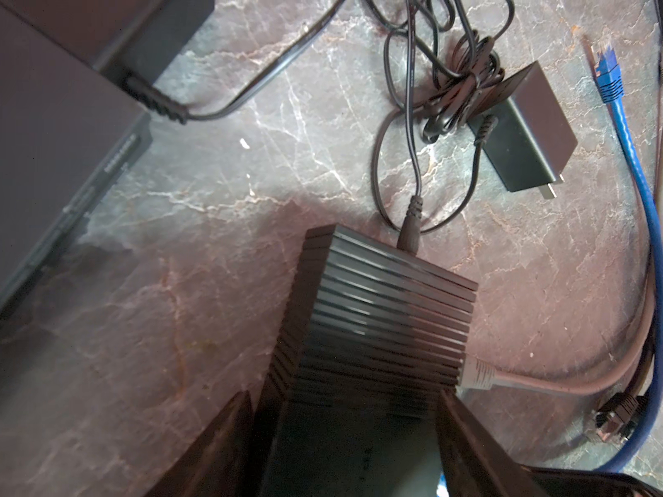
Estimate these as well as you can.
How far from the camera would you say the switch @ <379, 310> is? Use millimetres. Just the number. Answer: 91
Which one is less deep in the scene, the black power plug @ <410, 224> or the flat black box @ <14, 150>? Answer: flat black box
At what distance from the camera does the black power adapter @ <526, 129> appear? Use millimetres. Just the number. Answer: 130
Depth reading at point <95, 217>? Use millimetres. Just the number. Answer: 87
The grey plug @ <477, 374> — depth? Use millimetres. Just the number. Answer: 125
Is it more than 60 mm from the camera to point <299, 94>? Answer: Yes
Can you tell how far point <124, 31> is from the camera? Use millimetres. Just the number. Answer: 71
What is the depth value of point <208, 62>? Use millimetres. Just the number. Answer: 101
